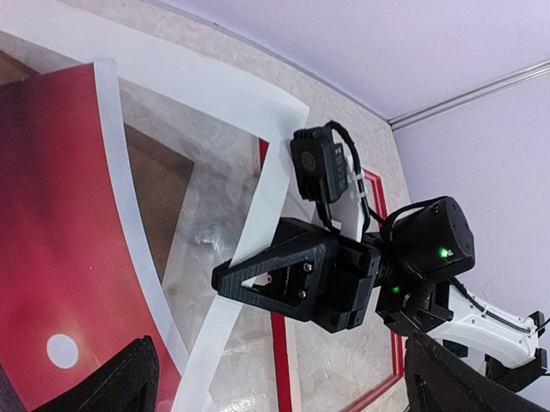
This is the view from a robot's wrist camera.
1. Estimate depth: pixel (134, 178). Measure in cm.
24.8
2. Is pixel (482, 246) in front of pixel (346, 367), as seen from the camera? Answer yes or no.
no
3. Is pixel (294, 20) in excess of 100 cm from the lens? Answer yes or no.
no
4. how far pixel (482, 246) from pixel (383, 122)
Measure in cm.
44.3
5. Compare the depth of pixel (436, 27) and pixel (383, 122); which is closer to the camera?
pixel (436, 27)
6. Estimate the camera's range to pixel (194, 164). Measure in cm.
30.2
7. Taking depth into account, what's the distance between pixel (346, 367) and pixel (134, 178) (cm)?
38.0
